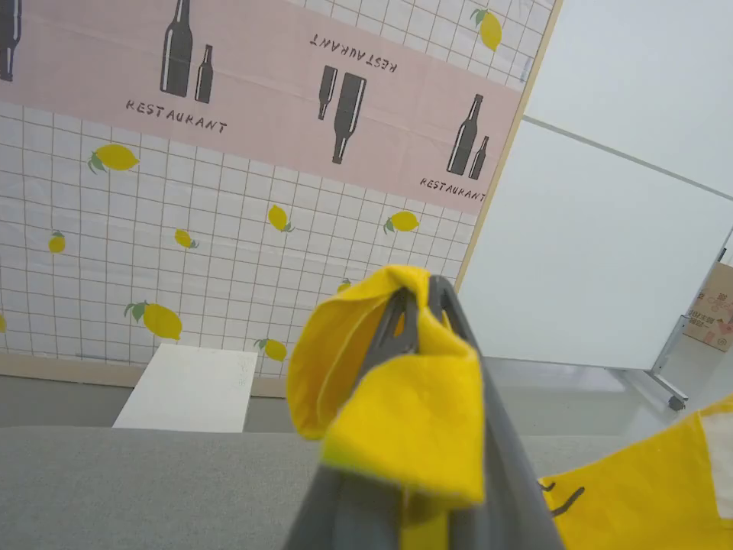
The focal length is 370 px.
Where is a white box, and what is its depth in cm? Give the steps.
Position in the image: (188, 389)
Opposite edges: (136, 384), (250, 396)
Size in pixels = √((250 − 136)² + (396 − 384)²) = 115 px
Physical size ≈ 22.4 cm
Depth = focal length × physical size / size in pixels = 370 × 22.4 / 115 = 72.1 cm
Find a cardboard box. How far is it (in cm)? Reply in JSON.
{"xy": [728, 305], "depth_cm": 235.3}
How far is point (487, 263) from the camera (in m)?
1.196
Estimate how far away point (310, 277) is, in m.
0.882
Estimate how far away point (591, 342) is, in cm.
146.7
